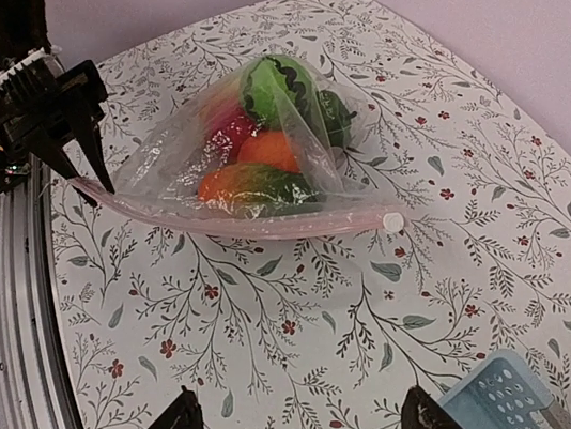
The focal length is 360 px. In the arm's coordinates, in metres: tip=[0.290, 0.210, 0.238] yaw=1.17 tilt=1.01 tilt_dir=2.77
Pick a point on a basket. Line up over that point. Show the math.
Basket: at (492, 403)
Going straight down, the gripper lands at: (316, 421)
Gap right in the picture ≈ 0.157 m
Gap up in the picture ≈ -0.005 m (measured in the arm's xy plane; from this camera angle, the point appears above the landing spot)
Picture right, in the arm's axes = (cos(yaw), sin(yaw)) = (cos(1.17), sin(1.17)) = (0.390, 0.921)
Picture up, in the arm's axes = (-sin(yaw), cos(yaw)) = (-0.921, 0.390)
Move = gap right * picture right + gap up * picture up = 0.157 * (0.390, 0.921) + (-0.005) * (-0.921, 0.390) = (0.066, 0.143) m
Target = tip + move = (0.290, 0.210) + (0.066, 0.143) = (0.356, 0.353) m
Length of the move = sqrt(0.066^2 + 0.143^2) = 0.157 m
Already lined up (within 0.02 m)? 0.157 >= 0.02, so no
